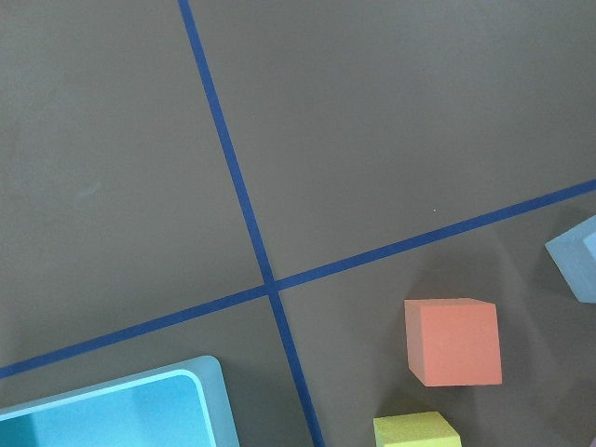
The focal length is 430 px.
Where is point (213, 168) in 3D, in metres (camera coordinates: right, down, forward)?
(-0.081, -0.055, 0.416)

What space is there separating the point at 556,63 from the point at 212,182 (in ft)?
1.154

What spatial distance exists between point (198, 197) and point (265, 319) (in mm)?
132

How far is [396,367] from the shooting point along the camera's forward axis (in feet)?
1.299

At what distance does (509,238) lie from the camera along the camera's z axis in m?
0.405

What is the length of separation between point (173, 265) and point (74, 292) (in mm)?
98

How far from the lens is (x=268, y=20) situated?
1.402ft

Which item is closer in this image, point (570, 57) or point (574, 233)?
point (574, 233)

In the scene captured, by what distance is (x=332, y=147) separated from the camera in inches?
16.35

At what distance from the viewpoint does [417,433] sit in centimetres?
34.6

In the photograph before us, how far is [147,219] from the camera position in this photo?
41.3cm

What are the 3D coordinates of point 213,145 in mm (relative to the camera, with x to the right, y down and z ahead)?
(-81, -77, 418)

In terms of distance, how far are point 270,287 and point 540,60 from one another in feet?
1.118

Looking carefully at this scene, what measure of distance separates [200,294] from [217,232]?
0.061m

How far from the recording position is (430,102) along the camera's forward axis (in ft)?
1.367

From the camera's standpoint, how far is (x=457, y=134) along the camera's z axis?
0.414 meters

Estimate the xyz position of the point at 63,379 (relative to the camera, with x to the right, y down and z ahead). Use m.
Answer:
(-0.219, 0.144, 0.403)

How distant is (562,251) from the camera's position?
1.252 ft

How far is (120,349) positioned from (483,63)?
44.1 centimetres
